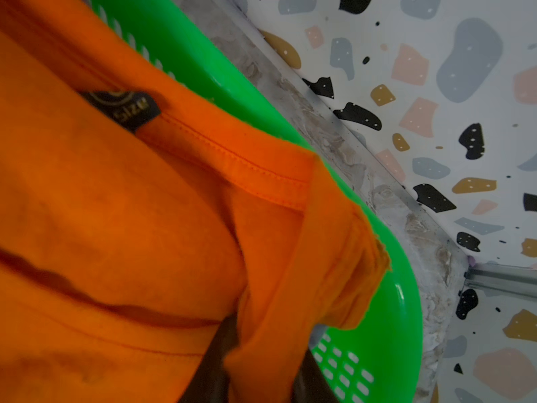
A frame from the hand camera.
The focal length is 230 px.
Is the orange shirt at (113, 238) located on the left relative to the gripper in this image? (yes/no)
yes
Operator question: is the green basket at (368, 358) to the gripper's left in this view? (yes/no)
no
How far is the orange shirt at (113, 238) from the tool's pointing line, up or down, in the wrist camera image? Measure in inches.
up 2.0
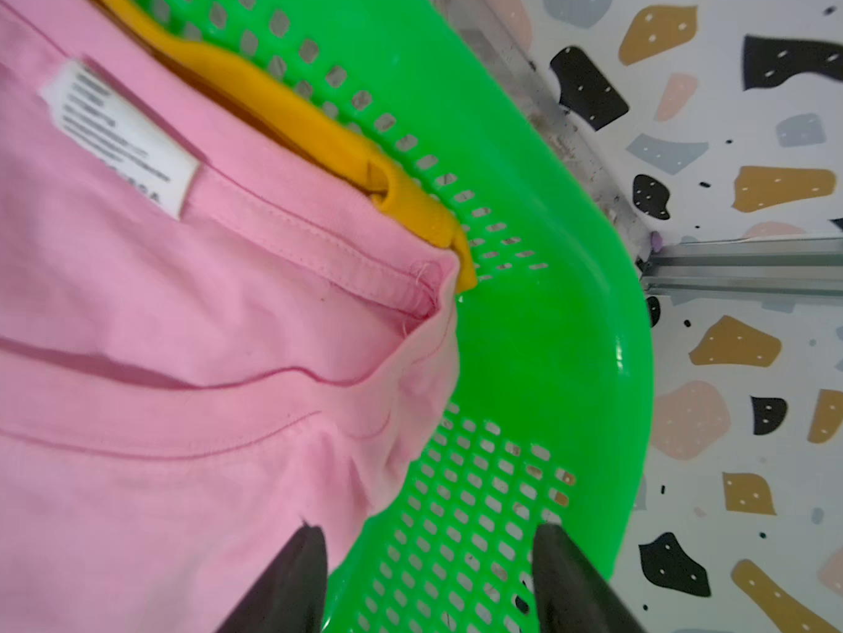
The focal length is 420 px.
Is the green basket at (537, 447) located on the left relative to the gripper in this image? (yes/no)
no
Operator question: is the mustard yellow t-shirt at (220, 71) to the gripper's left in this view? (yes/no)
yes
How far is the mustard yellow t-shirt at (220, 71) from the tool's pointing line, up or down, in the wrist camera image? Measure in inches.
up 3.6
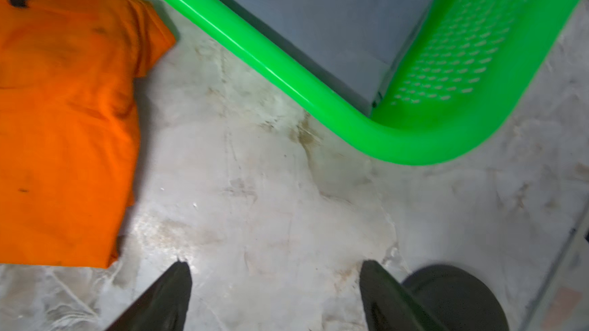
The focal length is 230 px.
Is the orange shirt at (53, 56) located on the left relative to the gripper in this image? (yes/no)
yes
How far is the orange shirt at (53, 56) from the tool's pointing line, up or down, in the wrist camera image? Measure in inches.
up 2.6
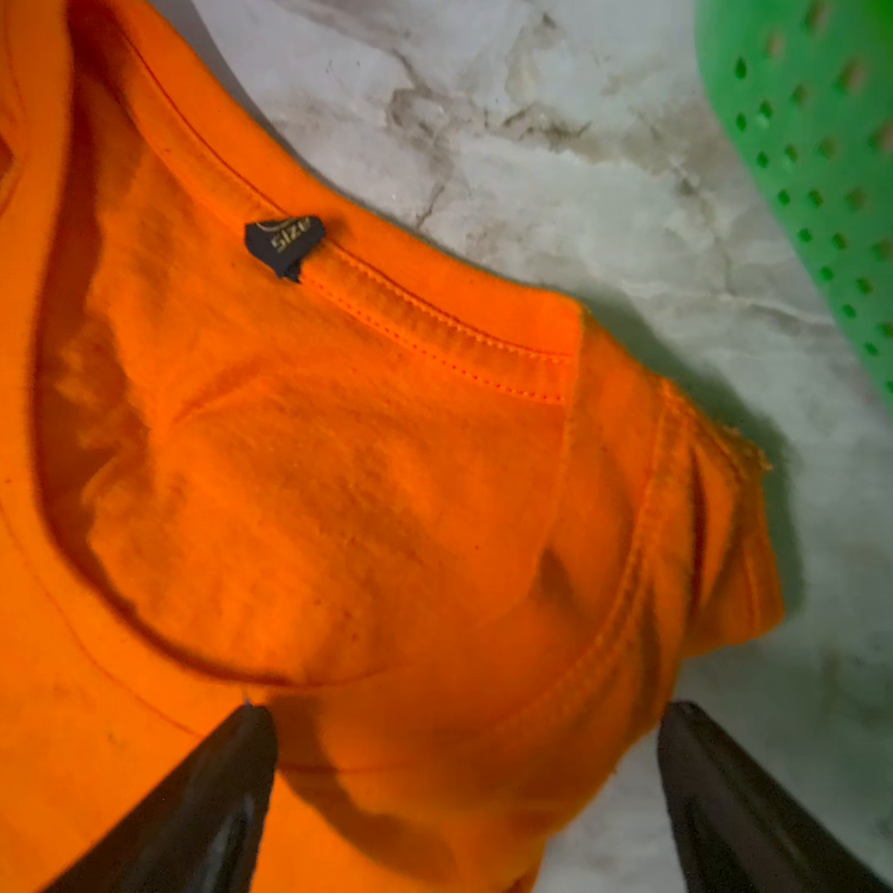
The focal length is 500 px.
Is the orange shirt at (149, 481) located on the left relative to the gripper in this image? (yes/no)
yes
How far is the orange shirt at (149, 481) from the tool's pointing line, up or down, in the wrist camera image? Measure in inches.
up 1.1
